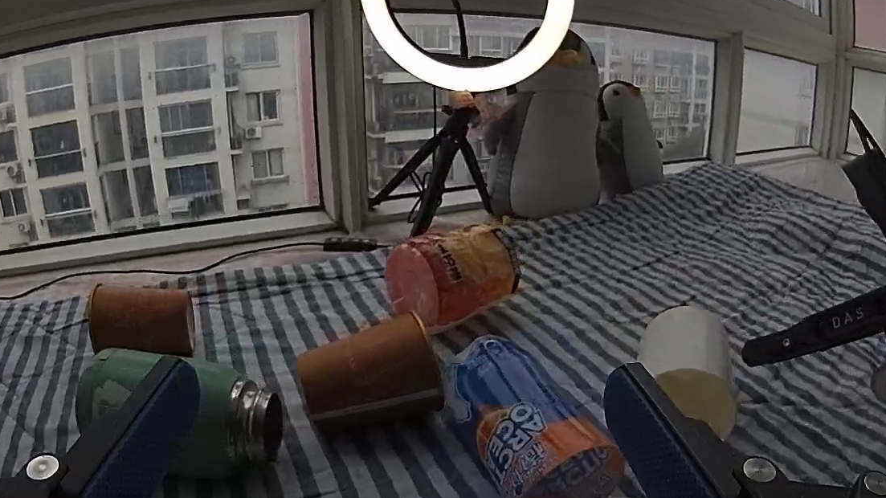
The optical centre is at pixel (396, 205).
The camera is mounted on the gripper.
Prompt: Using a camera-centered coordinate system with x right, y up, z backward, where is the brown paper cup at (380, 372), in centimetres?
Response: (-1.4, -9.6, -29.3)

